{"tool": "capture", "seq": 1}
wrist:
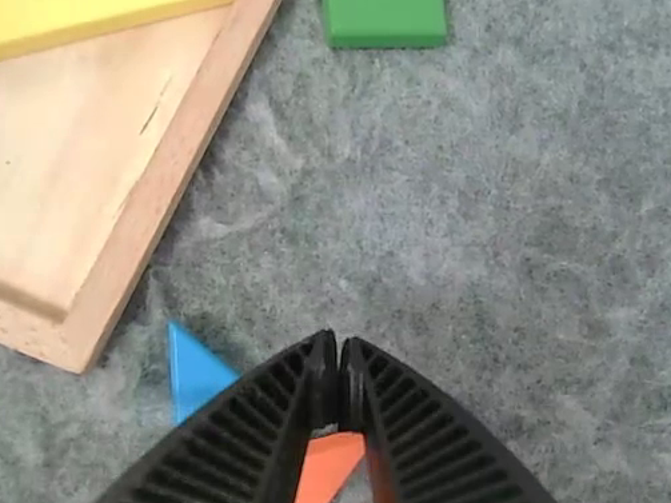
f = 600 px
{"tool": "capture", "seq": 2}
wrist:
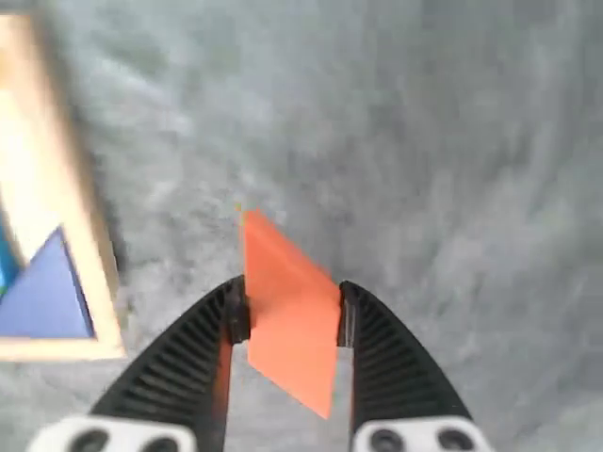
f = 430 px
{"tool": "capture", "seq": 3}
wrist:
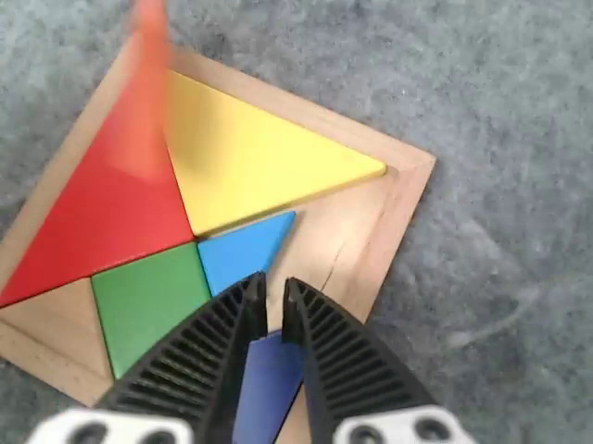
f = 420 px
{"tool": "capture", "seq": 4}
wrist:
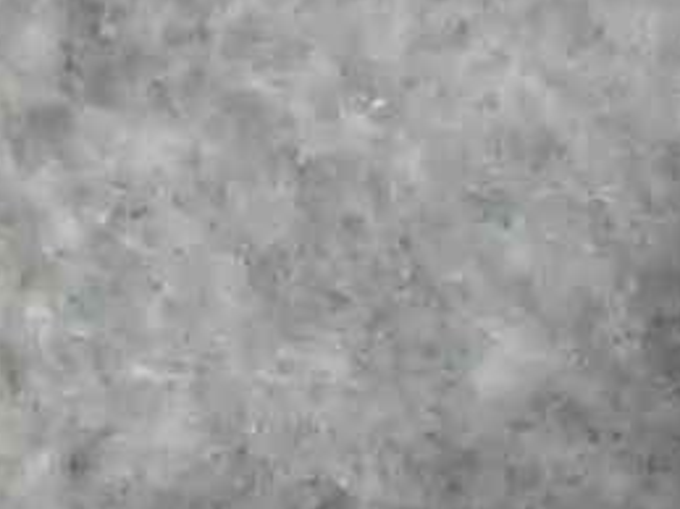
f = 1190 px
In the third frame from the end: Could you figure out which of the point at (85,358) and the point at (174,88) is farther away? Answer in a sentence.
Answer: It's the point at (85,358).
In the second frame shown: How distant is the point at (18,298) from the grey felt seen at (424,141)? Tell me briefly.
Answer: About 6.2 inches, straight-line.
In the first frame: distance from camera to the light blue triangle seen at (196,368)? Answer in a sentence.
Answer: The light blue triangle seen at (196,368) sits about 6.1 inches away.
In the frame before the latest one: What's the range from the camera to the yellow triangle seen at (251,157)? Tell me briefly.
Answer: Somewhere near 6.0 inches.
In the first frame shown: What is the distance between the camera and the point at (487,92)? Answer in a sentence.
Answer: Its depth is about 7.4 inches.
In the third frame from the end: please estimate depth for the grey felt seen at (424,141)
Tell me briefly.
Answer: Close to 5.4 inches.
